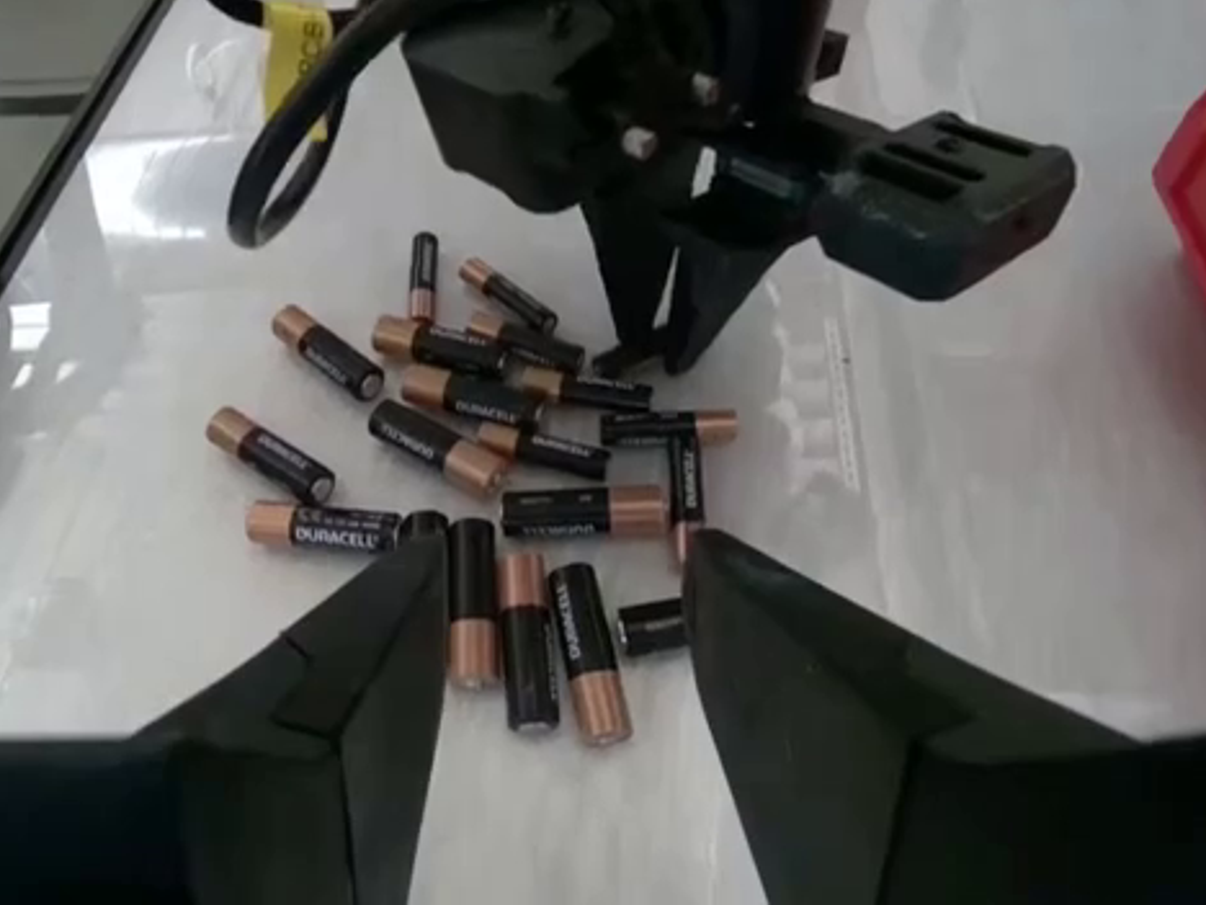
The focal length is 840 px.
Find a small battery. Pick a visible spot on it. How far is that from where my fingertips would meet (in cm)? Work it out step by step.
Where the fingertips would meet: at (567, 577), depth ≈ 10.9 cm
Small battery: at (524, 607), depth ≈ 23.3 cm
Forward = object depth - fingertip depth = 23.3 - 10.9 = 12.4 cm
Right of the fingertips ≈ 0.0 cm
Down from the fingertips ≈ 2.9 cm
Straight-line distance = √(forward² + right² + down²) = √(12.4² + 0.0² + 2.9²) = 12.7 cm
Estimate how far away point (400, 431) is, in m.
0.27
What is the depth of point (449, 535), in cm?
25.0
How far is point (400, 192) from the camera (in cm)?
35.3
